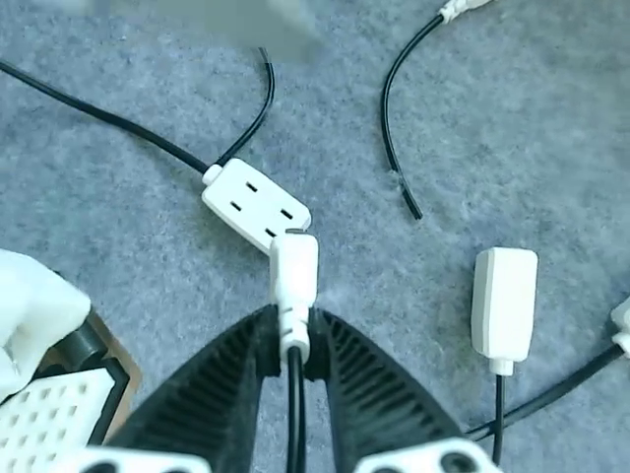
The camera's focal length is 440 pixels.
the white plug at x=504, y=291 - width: 2.6 centimetres.
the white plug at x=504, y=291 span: 5.6 centimetres.
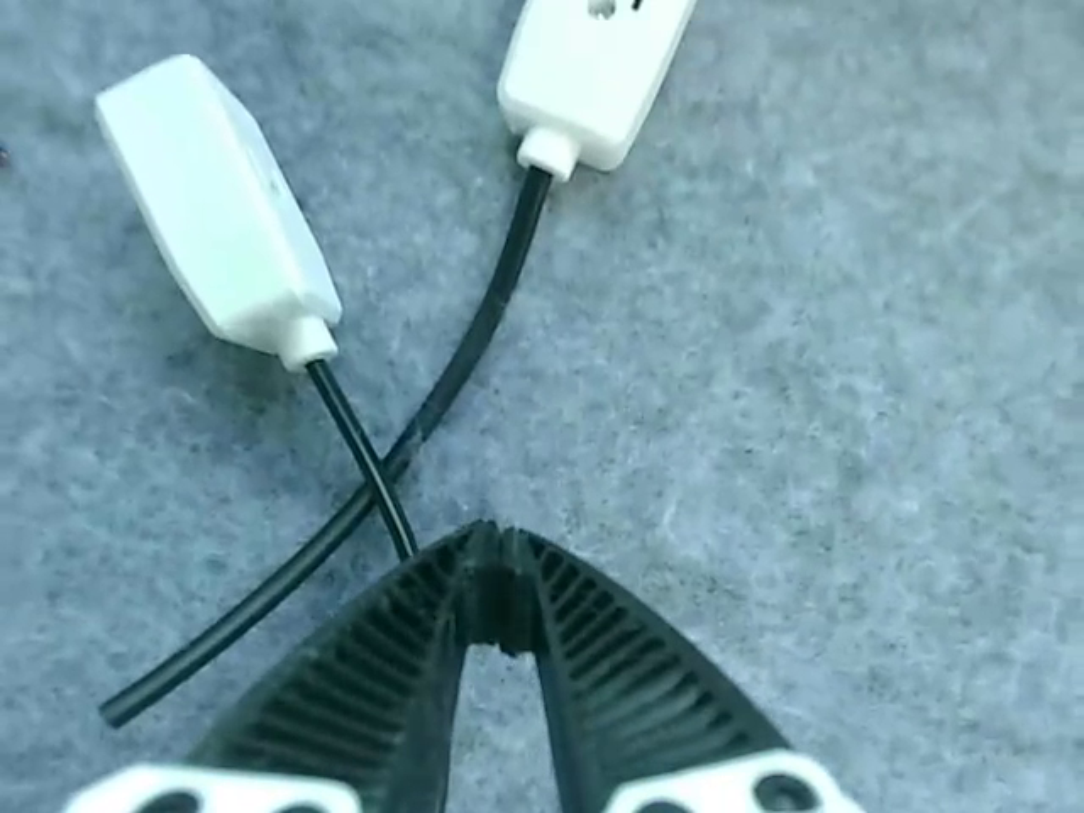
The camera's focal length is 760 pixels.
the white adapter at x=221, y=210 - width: 2.7 centimetres.
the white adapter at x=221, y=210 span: 5.7 centimetres.
